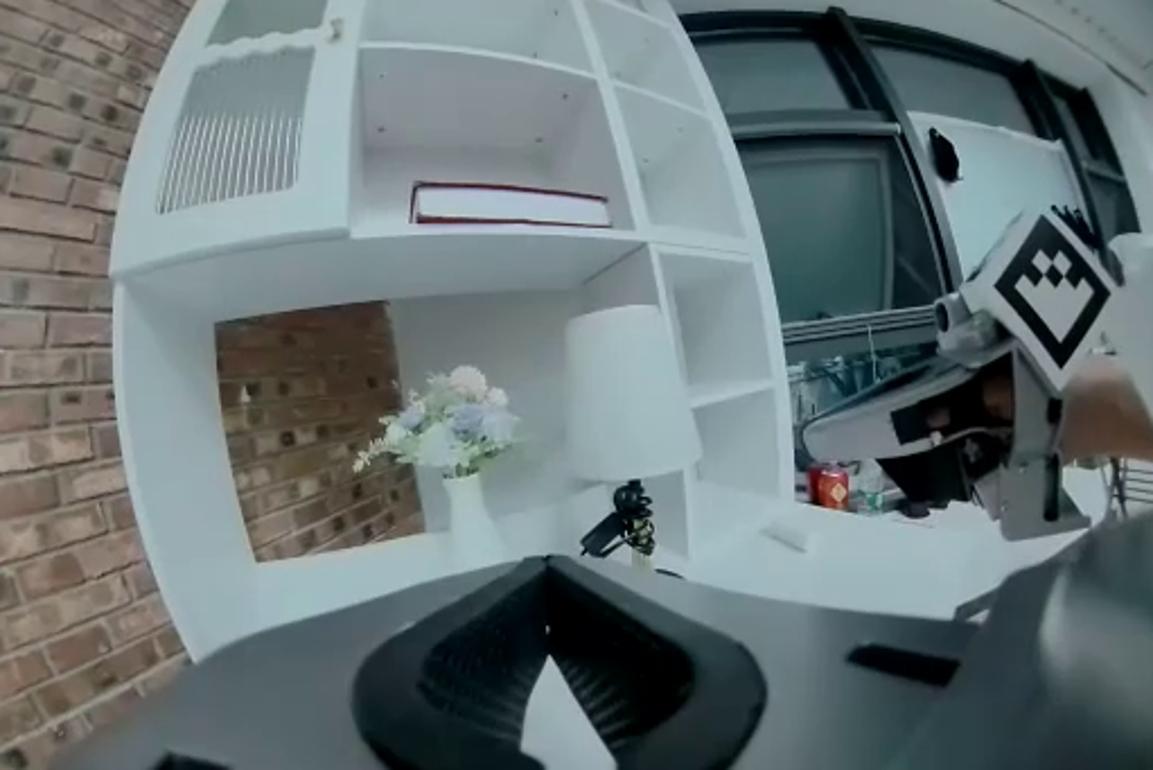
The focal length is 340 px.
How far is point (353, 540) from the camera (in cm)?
77.8
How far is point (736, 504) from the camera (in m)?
0.612
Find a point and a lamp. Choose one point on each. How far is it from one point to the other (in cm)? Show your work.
Point: pixel (544, 570), depth ~ 9.9 cm
Lamp: pixel (626, 394), depth ~ 32.9 cm
Offset across the image ~ 9.7 cm
Depth offset = 32.9 - 9.9 = 23.0 cm
Distance = sqrt(offset across the image**2 + depth offset**2) = sqrt(9.7**2 + 23.0**2) = 25.0 cm
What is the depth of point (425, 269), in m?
0.457
